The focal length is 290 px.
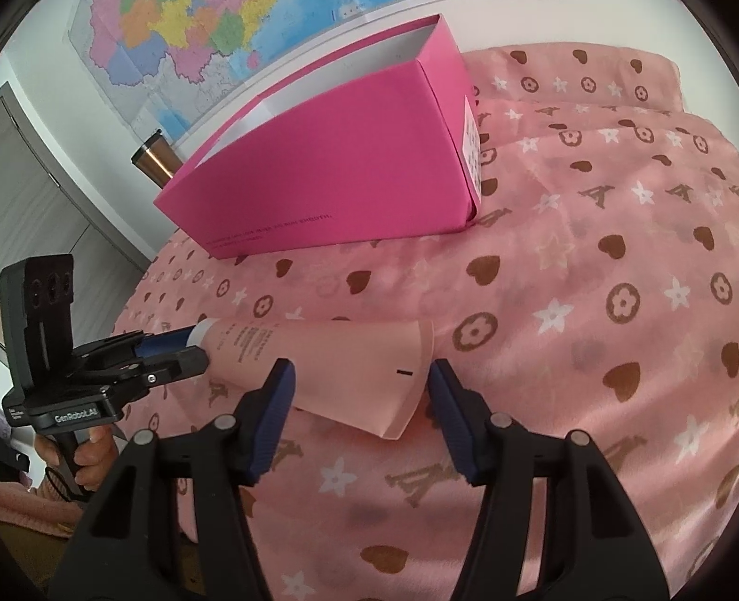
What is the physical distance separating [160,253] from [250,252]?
0.361 m

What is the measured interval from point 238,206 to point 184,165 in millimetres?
148

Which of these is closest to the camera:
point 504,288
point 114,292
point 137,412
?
point 504,288

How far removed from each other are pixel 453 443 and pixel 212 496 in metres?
0.069

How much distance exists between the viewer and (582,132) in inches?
6.12

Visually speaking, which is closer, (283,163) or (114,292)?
(283,163)

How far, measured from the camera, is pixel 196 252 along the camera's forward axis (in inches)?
13.90

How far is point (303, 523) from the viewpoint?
4.07 inches

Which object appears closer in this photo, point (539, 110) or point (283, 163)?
point (283, 163)

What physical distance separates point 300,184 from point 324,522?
186 millimetres

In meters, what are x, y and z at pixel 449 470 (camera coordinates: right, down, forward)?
(0.031, 0.065, 0.094)

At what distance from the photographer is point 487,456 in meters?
0.064

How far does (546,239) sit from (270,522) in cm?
20.6

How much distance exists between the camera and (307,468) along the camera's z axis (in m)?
0.121

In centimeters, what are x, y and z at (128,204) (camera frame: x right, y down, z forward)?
(-105.4, -41.6, 88.5)

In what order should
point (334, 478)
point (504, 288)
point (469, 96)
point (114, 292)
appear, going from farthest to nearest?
point (114, 292) → point (469, 96) → point (504, 288) → point (334, 478)

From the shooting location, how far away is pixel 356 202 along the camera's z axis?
0.557 feet

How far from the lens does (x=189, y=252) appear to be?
37.2 cm

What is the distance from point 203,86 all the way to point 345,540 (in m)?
0.647

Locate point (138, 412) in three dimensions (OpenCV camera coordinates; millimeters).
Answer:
(-243, 121, 217)

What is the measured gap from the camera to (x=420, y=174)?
0.454ft

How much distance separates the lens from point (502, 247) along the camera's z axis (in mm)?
145

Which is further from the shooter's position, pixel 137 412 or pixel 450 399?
pixel 137 412
